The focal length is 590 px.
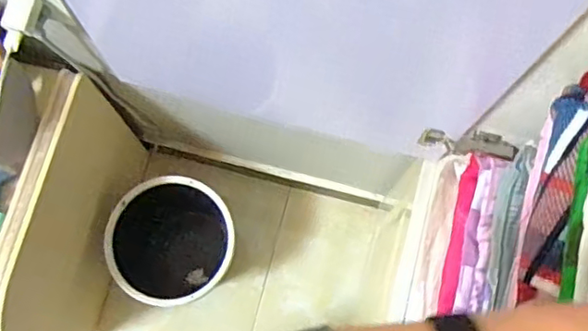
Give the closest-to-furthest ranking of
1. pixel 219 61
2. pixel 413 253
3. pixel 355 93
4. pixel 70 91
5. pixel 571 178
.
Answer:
pixel 571 178, pixel 413 253, pixel 70 91, pixel 219 61, pixel 355 93

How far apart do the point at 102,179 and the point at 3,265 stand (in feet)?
0.799

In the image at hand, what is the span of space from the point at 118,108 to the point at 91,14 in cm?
21.2

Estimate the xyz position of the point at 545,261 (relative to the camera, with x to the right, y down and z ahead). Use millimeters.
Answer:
(219, 83, 519)

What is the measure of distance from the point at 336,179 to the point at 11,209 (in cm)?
71.3

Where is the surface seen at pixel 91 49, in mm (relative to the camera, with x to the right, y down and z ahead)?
(-315, -180, 923)

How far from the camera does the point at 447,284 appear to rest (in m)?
0.796

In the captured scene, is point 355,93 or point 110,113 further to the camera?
point 355,93

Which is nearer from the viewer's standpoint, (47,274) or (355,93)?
(47,274)

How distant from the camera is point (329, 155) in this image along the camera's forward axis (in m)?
1.352

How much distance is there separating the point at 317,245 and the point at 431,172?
2.135ft

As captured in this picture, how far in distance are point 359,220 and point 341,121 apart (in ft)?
0.938

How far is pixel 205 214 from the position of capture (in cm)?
138.4

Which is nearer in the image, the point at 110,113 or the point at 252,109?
the point at 110,113

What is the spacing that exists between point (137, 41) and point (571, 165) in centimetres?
75.6

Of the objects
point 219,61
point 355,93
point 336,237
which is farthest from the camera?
point 336,237

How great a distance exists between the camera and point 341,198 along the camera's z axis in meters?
1.397

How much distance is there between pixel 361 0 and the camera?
1.242 meters

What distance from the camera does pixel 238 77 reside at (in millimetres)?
1216

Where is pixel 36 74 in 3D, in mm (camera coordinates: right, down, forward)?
(-411, -145, 948)

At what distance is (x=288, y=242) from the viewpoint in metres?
1.413

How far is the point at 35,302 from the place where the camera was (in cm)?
97.4

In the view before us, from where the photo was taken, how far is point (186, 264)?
137.8cm
